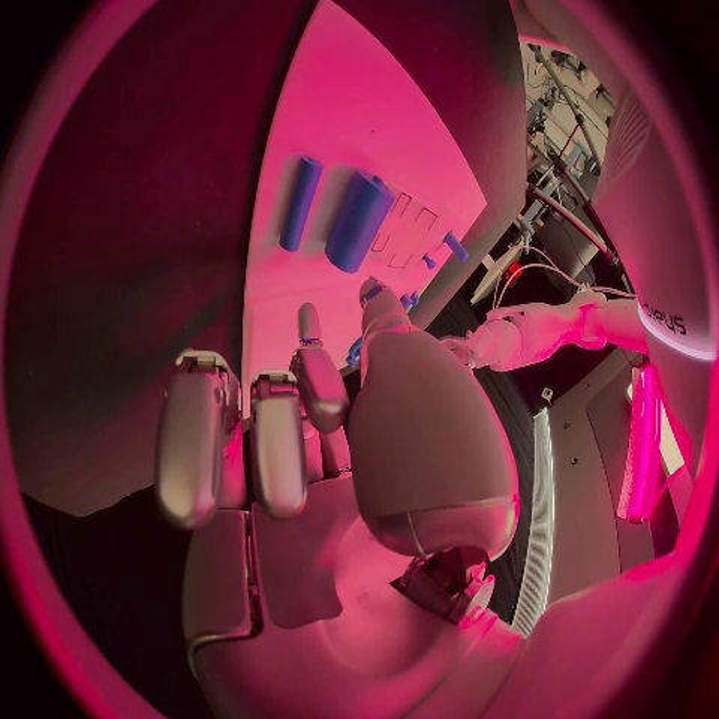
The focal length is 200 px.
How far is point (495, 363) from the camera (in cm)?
38.8
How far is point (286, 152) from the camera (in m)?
0.087
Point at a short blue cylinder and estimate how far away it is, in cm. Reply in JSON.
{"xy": [307, 173], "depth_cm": 9.2}
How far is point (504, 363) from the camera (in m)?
0.376
